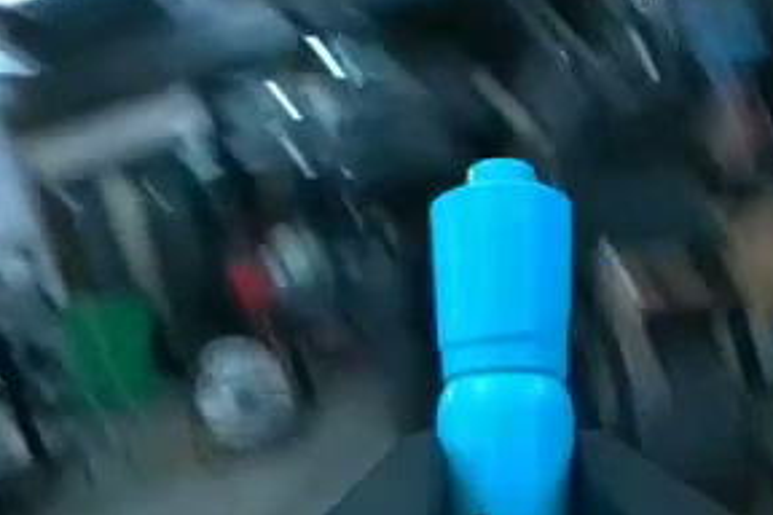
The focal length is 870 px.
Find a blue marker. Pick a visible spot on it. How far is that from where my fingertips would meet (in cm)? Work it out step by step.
Where the fingertips would meet: at (513, 479), depth ~ 11.0 cm
Blue marker: at (492, 454), depth ~ 9.5 cm
Forward = object depth - fingertip depth = 9.5 - 11.0 = -1.5 cm
Right of the fingertips ~ -0.4 cm
Down from the fingertips ~ -0.5 cm
Straight-line distance = sqrt(forward**2 + right**2 + down**2) = sqrt((-1.5)**2 + (-0.4)**2 + (-0.5)**2) = 1.6 cm
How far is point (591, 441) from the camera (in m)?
0.10
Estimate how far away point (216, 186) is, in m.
4.42
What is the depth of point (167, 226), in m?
4.51
